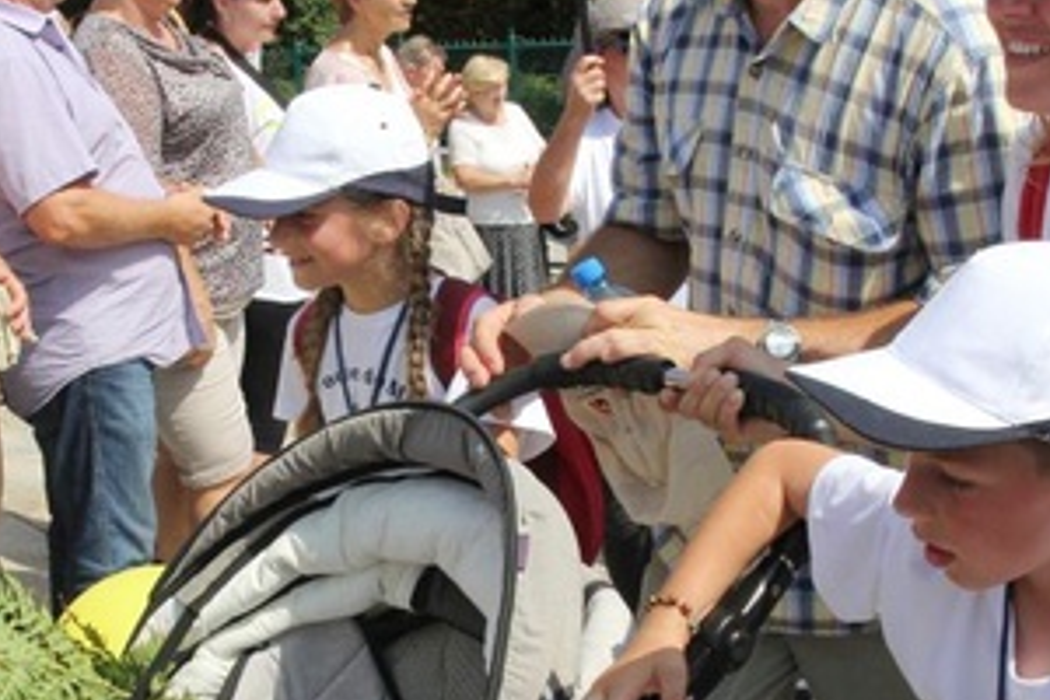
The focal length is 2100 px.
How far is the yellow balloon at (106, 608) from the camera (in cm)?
382.6
